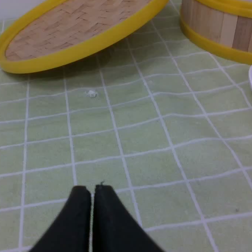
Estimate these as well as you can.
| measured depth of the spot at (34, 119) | 36.1 centimeters |
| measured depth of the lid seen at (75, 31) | 46.8 centimeters |
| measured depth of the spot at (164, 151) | 32.4 centimeters |
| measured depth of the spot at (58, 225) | 8.5 centimeters |
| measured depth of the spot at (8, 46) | 46.3 centimeters |
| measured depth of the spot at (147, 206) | 27.7 centimeters |
